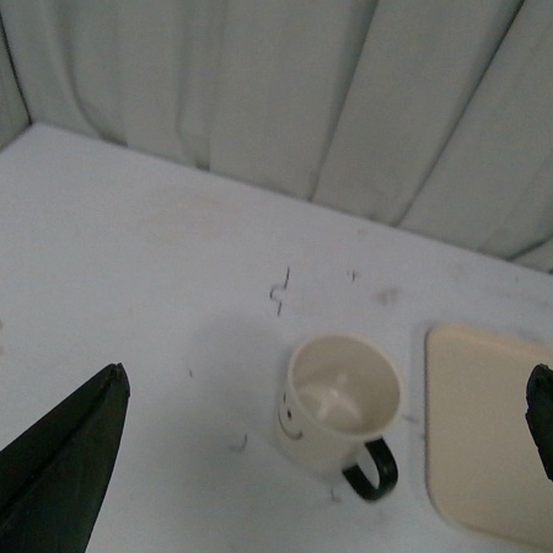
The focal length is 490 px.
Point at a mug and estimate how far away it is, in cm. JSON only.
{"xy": [342, 396], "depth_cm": 45.8}
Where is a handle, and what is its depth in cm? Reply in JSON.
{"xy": [377, 449], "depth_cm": 35.5}
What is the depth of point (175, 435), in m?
0.407
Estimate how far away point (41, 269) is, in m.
0.499
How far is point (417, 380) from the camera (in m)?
0.489
